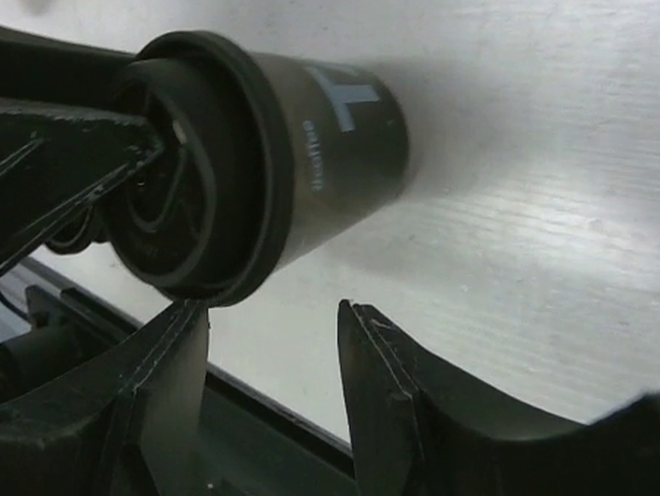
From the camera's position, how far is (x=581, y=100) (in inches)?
7.57

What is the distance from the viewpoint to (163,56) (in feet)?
0.556

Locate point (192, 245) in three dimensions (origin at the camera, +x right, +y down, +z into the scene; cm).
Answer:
(-3.9, -0.1, 16.2)

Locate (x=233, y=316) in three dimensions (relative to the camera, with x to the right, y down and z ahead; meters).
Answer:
(-0.058, 0.041, 0.348)

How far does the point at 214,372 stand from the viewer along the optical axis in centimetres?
37.8

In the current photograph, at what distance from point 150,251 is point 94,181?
0.091 ft

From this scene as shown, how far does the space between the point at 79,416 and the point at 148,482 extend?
0.025 meters

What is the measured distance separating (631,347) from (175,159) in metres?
0.162

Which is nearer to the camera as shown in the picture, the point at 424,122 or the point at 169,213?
the point at 169,213

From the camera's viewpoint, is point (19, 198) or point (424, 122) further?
point (424, 122)

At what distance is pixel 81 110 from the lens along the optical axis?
163mm

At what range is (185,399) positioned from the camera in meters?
0.122

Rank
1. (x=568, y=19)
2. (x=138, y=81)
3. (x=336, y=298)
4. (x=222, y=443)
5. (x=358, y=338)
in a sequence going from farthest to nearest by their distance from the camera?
(x=222, y=443)
(x=336, y=298)
(x=568, y=19)
(x=138, y=81)
(x=358, y=338)

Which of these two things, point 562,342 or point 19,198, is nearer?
point 19,198

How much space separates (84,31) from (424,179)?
0.916ft

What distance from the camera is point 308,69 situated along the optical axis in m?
0.189

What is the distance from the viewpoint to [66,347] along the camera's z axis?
48.3 cm

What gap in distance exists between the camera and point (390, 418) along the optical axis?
0.308 feet

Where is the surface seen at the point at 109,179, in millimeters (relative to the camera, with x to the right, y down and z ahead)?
(-67, -21, 169)

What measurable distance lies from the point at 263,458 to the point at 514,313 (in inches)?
7.87

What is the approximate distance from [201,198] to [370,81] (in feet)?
0.326

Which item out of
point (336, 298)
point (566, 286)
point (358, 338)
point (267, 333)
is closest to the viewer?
point (358, 338)

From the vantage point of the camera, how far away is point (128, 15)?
0.340 meters
